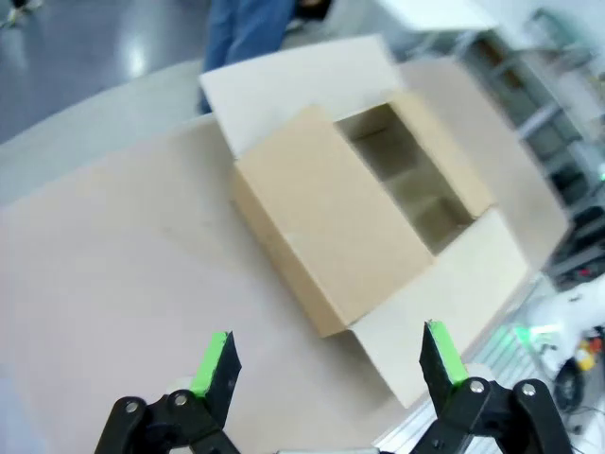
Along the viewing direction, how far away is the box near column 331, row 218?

0.386 m

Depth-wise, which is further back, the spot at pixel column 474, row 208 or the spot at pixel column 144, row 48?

the spot at pixel column 144, row 48

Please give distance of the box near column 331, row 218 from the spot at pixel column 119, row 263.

0.296 m

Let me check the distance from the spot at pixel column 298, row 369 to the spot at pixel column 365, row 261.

0.183 m

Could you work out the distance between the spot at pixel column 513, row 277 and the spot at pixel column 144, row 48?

2.186 m

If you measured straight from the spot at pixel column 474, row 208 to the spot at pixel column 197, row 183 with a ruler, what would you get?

0.410 m

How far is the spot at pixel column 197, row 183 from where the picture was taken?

0.504 m

